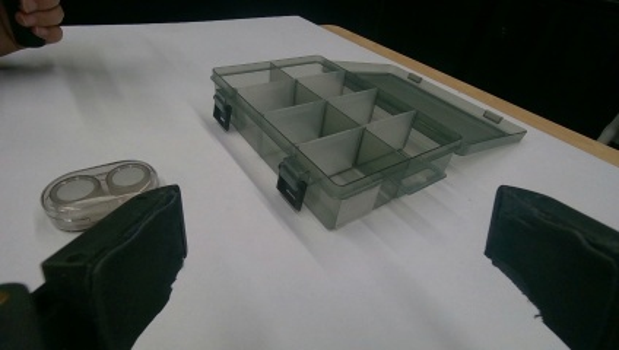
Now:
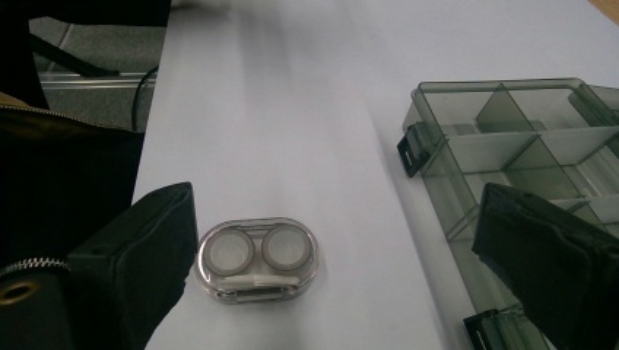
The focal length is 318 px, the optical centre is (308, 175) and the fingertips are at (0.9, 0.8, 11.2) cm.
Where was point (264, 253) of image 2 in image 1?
[109, 183]
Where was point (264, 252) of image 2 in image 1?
[108, 183]
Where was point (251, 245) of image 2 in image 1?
[96, 182]
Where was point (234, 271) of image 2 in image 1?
[79, 198]
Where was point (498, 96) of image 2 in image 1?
[275, 73]
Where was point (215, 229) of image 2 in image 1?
[60, 178]
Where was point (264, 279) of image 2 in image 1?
[108, 197]
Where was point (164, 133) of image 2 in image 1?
out of view
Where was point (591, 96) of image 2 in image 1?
[335, 67]
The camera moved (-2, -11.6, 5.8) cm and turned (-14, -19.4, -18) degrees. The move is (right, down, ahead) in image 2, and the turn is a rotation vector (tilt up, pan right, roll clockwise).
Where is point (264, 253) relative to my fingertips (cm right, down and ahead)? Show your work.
Same point in image 1: (109, 183)
Lens distortion: small
With the camera's turn undone = (109, 183) rotated by (14, 19.4, 18) degrees = (248, 68)
Parallax in y = 68 - 253 = -185 px
Pixels from centre = 68 - 175 = -107 px
Depth = (focal length * move down - pixels from centre * move ahead) / parallax = (318 * (-11.6) - (-107) * 5.8) / (-185) = (-3688.8 - (-620.6)) / (-185) = -3068.2 / (-185) = 16.6 cm
Right of the camera = (x - centre x) * depth / focal length = (264 - 308) * 16.6 / 318 = -2.3 cm
Down from the camera = (y - centre y) * depth / focal length = (253 - 175) * 16.6 / 318 = 4.1 cm
From the fingertips = (right, down, depth) - fingertips = (-2.3, 4.1, 16.6) - (0.9, 0.8, 11.2) = (-3.2, 3.3, 5.4) cm
If I closed now, would that point be between the fingertips? no
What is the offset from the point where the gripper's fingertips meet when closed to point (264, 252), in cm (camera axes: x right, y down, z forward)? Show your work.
Same point in image 1: (108, 183)
Lens distortion: small
With the camera's turn undone = (108, 183) rotated by (14, 19.4, 18) degrees = (248, 68)
Parallax in y = 68 - 252 = -184 px
Pixels from centre = 68 - 175 = -107 px
Depth = (focal length * move down - pixels from centre * move ahead) / parallax = (318 * (-11.6) - (-107) * 5.8) / (-184) = (-3688.8 - (-620.6)) / (-184) = -3068.2 / (-184) = 16.7 cm
Right of the camera = (x - centre x) * depth / focal length = (264 - 308) * 16.7 / 318 = -2.3 cm
Down from the camera = (y - centre y) * depth / focal length = (252 - 175) * 16.7 / 318 = 4.0 cm
From the fingertips = (right, down, depth) - fingertips = (-2.3, 4.0, 16.7) - (0.9, 0.8, 11.2) = (-3.2, 3.2, 5.5) cm
If I closed now, would that point be between the fingertips? no
